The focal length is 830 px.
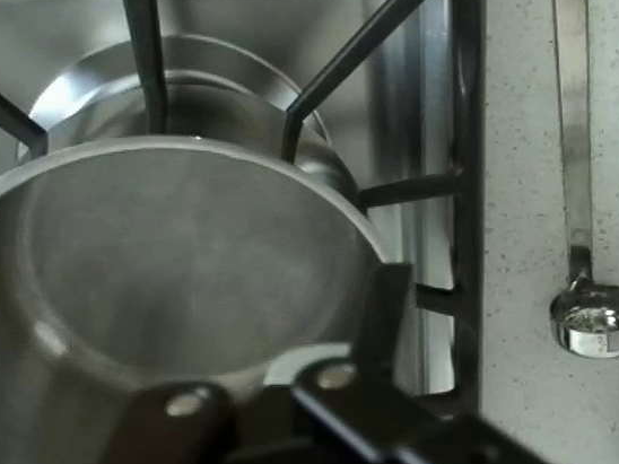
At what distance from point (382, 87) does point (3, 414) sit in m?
0.224

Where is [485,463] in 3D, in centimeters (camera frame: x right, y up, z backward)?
(1.9, -2.5, -8.9)

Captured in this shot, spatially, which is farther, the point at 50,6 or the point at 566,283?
the point at 566,283

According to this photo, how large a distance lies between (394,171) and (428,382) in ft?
0.405

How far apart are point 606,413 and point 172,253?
298 millimetres

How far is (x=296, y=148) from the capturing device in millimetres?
362

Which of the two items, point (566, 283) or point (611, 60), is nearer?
point (611, 60)

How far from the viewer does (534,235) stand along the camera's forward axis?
17.99 inches

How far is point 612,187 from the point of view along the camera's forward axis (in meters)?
0.448

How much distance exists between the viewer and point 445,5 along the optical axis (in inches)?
14.77

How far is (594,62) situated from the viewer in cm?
41.7

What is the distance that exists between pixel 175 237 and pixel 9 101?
0.105m

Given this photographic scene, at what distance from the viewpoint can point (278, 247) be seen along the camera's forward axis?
0.392 meters

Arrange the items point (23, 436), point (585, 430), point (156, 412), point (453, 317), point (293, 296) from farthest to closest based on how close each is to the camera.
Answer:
point (585, 430) > point (453, 317) > point (293, 296) > point (23, 436) > point (156, 412)

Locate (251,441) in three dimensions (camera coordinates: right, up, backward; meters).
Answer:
(-0.007, -0.028, -0.116)

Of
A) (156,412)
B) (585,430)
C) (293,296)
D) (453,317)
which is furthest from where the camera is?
(585,430)

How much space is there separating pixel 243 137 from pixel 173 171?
3.6 cm

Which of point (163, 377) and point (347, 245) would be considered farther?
point (163, 377)

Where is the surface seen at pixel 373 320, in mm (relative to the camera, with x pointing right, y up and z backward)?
(10, -14, -134)

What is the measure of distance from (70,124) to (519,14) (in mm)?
215

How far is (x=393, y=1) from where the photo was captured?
358 millimetres

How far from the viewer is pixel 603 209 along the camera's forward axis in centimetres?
45.3

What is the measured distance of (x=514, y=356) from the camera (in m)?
0.489
